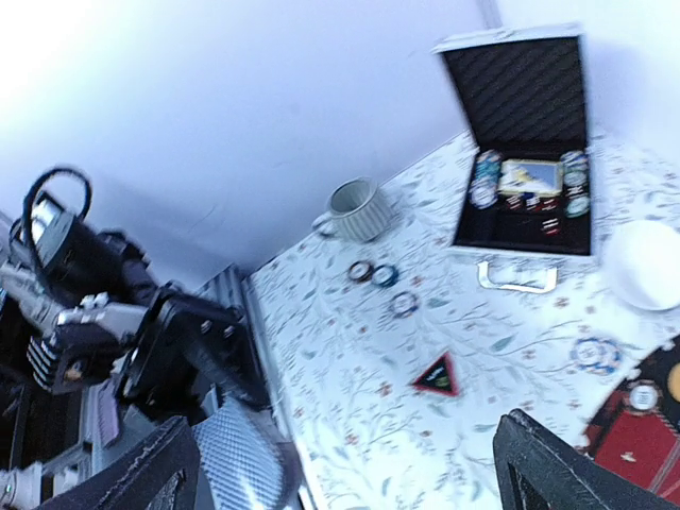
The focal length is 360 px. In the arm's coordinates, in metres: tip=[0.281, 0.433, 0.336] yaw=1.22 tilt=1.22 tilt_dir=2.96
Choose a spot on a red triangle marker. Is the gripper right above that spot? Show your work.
Red triangle marker: pixel (438, 379)
Going straight down, the gripper lands at: (482, 486)
Gap right in the image: about -0.031 m
Gap up in the image: about 0.137 m
Image right, in the arm's axes = (cos(yaw), sin(yaw)) = (cos(1.22), sin(1.22)) = (0.344, 0.939)
Image up, in the arm's axes = (-sin(yaw), cos(yaw)) = (-0.939, 0.344)
Move = gap right * image right + gap up * image up = -0.031 * (0.344, 0.939) + 0.137 * (-0.939, 0.344) = (-0.139, 0.018) m
New position = tip + move = (0.281, 0.433) + (-0.139, 0.018) = (0.142, 0.451) m
Length of the move = sqrt((-0.139)^2 + 0.018^2) = 0.140 m
Lined up (within 0.02 m)? 0.140 >= 0.02, so no
